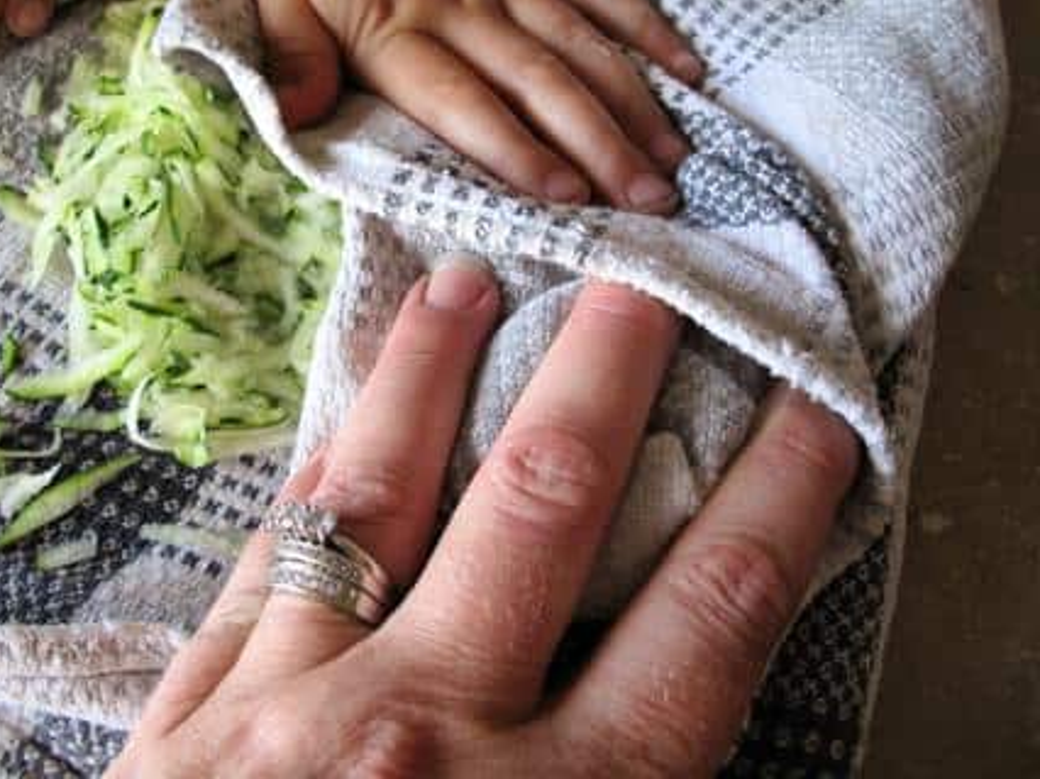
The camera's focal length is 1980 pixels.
Not the pixel distance, the real one: how far is the silver ring @ (325,562) from point (631,135) in centimetres?
9 cm
Distance, point (887,269) to point (765,411) in centimetres?
3 cm
What depth would a depth sensor at the camera report for point (357,335) in centimetres?
32 cm
Tell me how far into the scene the silver ring @ (325,562) sits, measured from the camera. Answer in centimetres.
28 cm
Find the depth of point (765,411). Answer in centimetres.
30 cm
Estimate the camera's range to point (631,135). Answer in centimetres.
33 cm
Range to point (887,269) in centimetres?
30 cm
